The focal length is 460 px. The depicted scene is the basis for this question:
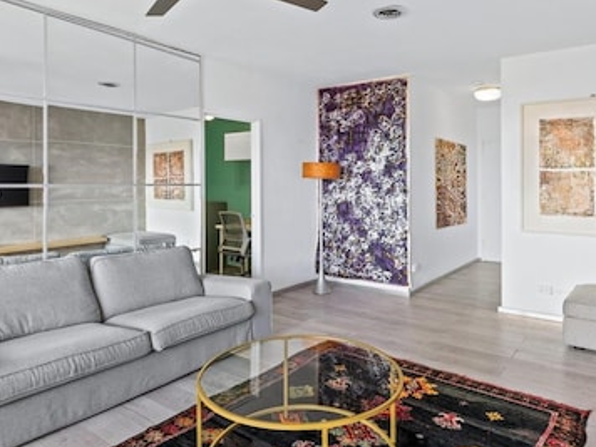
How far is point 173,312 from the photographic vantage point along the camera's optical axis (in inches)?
128

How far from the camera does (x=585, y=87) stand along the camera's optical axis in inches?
156

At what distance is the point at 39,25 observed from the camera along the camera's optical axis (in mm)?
3422

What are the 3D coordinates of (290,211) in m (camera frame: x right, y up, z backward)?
(-0.07, 0.16, -5.69)

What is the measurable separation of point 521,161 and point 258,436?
11.3 feet

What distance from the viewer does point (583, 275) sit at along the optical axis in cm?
411

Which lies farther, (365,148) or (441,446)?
(365,148)

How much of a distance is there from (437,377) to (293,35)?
2922 millimetres

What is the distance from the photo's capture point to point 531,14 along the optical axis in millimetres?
3211

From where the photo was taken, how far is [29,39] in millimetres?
3612

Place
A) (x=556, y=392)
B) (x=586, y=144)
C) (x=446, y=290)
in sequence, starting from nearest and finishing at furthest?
(x=556, y=392), (x=586, y=144), (x=446, y=290)

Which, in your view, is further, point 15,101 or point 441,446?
point 15,101

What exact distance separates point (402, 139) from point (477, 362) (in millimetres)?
2818

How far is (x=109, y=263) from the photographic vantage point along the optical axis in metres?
3.46

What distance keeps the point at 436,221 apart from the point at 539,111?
84.6 inches

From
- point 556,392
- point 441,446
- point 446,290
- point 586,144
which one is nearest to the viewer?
point 441,446

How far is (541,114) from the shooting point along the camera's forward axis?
13.7ft

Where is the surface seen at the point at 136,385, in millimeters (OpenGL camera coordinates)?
(-979, -984, -2939)

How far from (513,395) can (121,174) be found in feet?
11.1

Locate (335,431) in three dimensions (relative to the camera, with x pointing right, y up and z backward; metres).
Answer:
(0.21, -1.10, -2.51)

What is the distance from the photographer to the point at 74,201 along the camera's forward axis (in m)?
3.71

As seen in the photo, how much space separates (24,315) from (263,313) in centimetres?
165

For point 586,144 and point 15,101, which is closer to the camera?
point 15,101
